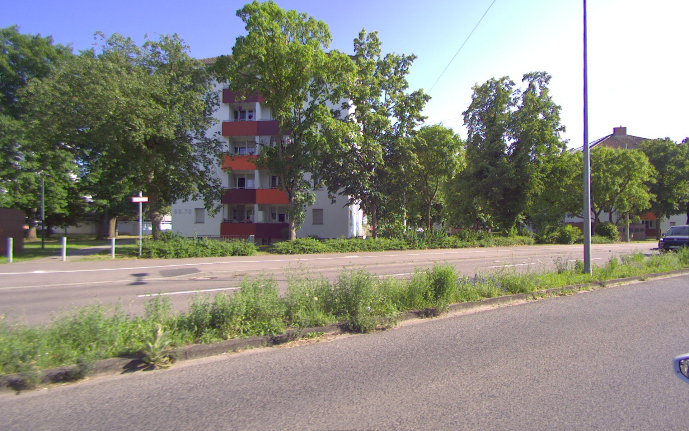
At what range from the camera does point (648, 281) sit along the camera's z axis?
931cm

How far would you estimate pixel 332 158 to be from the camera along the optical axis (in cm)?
1977

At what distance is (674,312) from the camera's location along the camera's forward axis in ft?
19.9

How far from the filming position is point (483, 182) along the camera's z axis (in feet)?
90.9

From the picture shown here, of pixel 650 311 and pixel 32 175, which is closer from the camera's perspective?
pixel 650 311

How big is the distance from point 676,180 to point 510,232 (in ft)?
95.0

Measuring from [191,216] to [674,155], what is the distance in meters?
56.8

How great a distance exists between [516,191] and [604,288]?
21442 mm

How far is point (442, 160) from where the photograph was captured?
70.9 ft

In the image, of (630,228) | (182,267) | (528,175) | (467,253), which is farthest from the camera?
(630,228)

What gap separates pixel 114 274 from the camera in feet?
35.1

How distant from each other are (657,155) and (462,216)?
23.6m

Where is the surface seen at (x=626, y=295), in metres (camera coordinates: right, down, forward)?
(5.98, 1.59, 7.56)

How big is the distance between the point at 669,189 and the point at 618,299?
47035mm

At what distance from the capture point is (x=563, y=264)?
9047 millimetres

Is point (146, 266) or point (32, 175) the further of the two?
point (32, 175)

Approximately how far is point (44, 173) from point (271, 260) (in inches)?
1548

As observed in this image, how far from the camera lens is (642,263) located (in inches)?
467

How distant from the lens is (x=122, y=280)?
32.5 ft

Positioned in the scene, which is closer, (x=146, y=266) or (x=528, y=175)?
(x=146, y=266)

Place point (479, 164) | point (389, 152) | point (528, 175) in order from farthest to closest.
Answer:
1. point (479, 164)
2. point (528, 175)
3. point (389, 152)

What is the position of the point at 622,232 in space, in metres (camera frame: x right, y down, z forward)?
(31.56, 1.60, 40.45)

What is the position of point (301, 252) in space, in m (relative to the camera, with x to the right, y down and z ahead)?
(-2.30, 1.67, 18.04)
